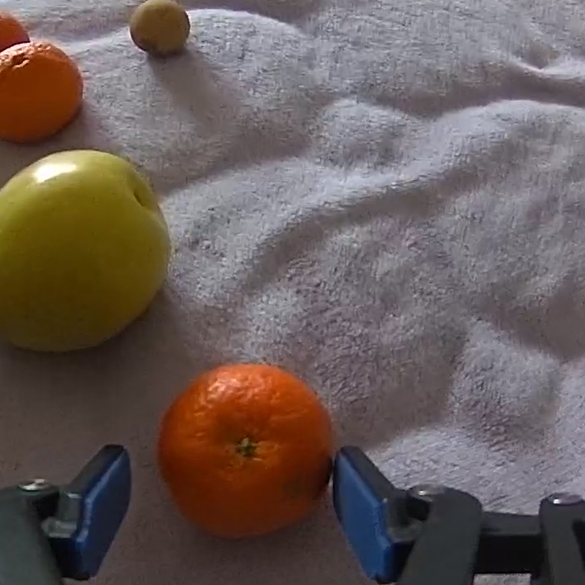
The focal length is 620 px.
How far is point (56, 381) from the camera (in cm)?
19.6
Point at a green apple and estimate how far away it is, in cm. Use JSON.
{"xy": [73, 247], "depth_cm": 16.9}
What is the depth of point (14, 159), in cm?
24.6
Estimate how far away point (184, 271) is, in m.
0.209
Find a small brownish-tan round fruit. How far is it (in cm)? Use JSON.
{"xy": [160, 23], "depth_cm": 25.0}
